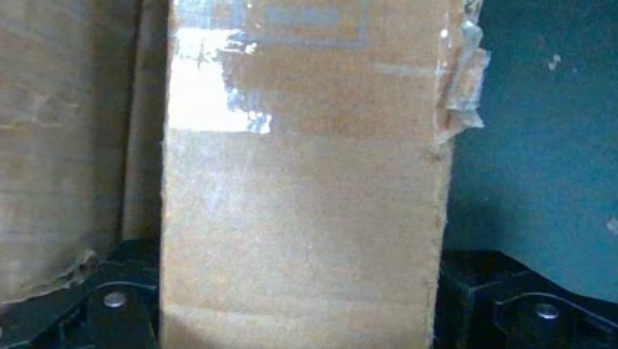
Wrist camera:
[request] How far off is the surface at [288, 67] from whoever took this picture? Measure in inches.
[reply] Roughly 4.5 inches
[request] What's the spatial distance between the cardboard box at [304, 184] and the surface at [230, 21]? Measure in inches.
[reply] Roughly 1.2 inches
[request] Can you measure the surface at [216, 133] to the surface at [440, 68]? Measure in inches.
[reply] Roughly 1.6 inches
[request] Estimate how far from the lens the cardboard box at [304, 184] is. Measure in inches.
[reply] Roughly 4.6 inches
[request] What distance is the surface at [198, 33] from the camera at? Measure in inches.
[reply] Roughly 4.5 inches
[request] what depth is the surface at [230, 21] at
Measure in inches.
[reply] Roughly 4.4 inches
